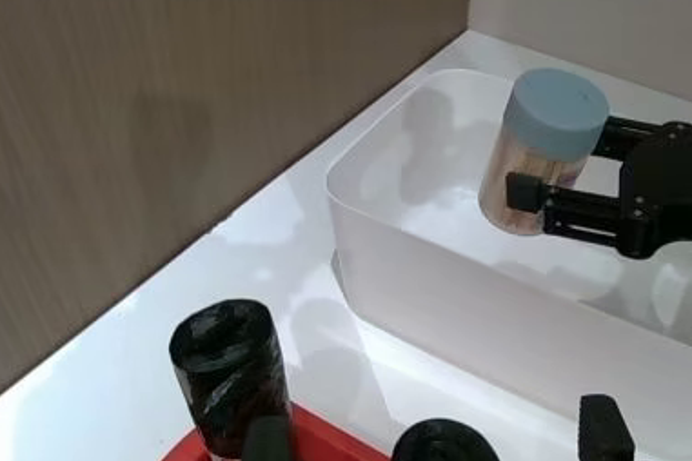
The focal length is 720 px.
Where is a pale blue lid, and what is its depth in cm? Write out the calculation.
Location: (556, 113)
Opposite edges: (510, 94), (601, 132)
Span in the image = sqrt((601 - 510)**2 + (132 - 94)**2) = 99 px
Real span ~ 4.7 cm
Depth = focal length * real span / span in the image = 720 * 4.7 / 99 = 34.2 cm
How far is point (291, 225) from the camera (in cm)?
62.0
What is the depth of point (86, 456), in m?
0.451
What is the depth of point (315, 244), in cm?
60.3
